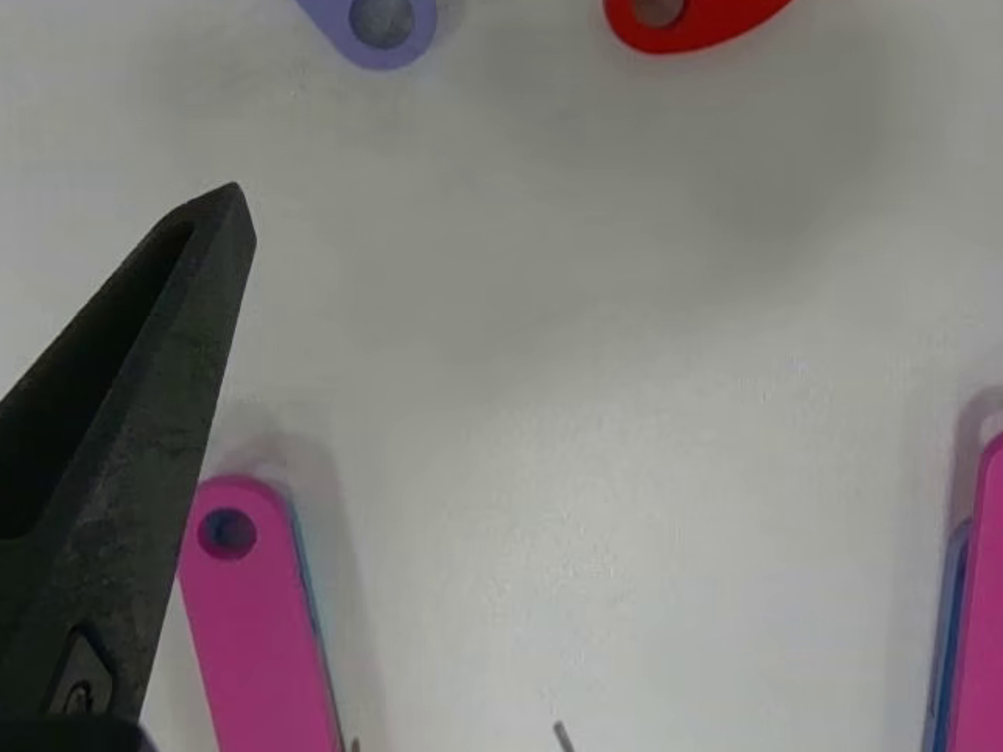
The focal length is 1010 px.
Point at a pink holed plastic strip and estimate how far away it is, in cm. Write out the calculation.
Pixel: (256, 642)
Opposite edges: (198, 658), (317, 632)
Size in pixels = √((317 − 198)² + (658 − 632)²) = 122 px
Physical size ≈ 2.1 cm
Distance = focal length × physical size ÷ size in pixels = 1010 × 2.1 ÷ 122 = 17.4 cm
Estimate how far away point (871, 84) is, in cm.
17.6
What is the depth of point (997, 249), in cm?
18.5
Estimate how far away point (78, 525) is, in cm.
7.6
